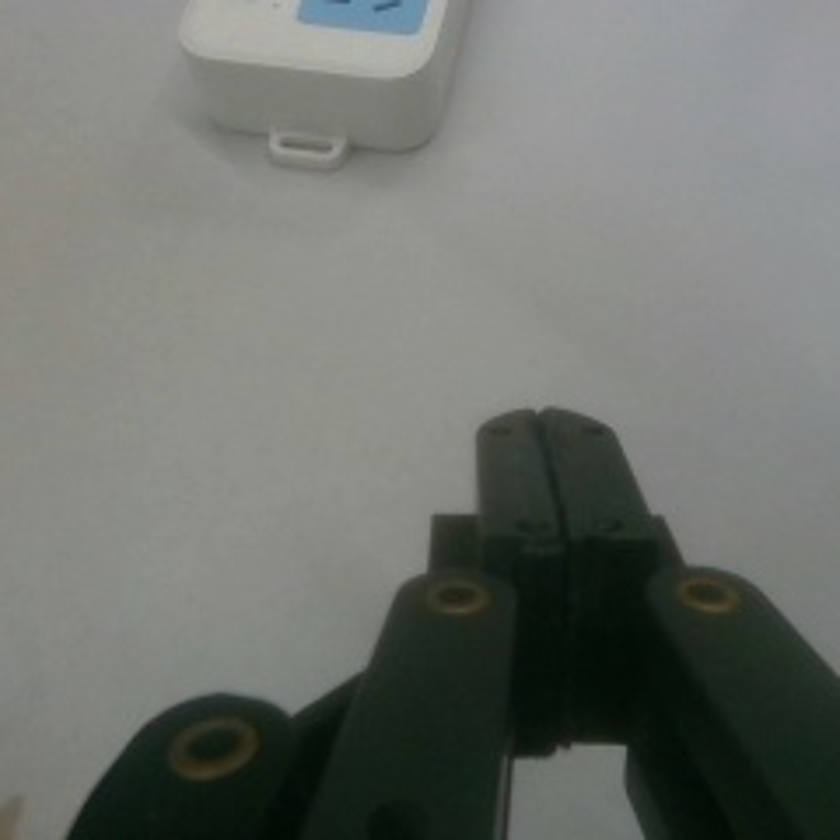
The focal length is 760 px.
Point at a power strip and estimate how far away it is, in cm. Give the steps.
Position in the image: (320, 71)
Edge pixels: (201, 84), (449, 84)
Size in the image = 449 - 201 = 248 px
Physical size ≈ 6.8 cm
Depth = focal length · physical size / size in the image = 760 · 6.8 / 248 = 20.8 cm
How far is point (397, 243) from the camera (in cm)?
21.0
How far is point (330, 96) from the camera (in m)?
0.204
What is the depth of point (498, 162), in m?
0.221
